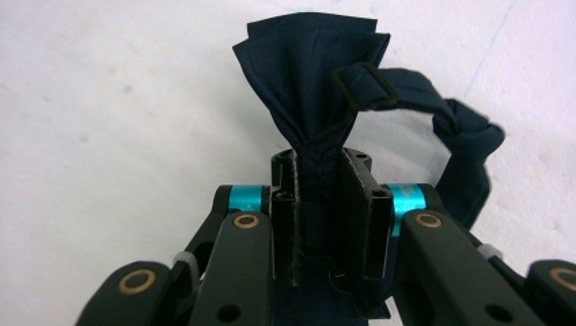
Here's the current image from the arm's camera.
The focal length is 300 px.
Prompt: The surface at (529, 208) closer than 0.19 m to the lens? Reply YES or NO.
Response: YES.

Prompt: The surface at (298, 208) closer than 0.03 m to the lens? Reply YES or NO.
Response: NO.

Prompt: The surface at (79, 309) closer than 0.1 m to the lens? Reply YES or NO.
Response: NO.

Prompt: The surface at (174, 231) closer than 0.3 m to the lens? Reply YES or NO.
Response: YES.

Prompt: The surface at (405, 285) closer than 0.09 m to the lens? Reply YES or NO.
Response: YES.

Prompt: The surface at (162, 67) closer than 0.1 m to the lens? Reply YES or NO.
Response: NO.

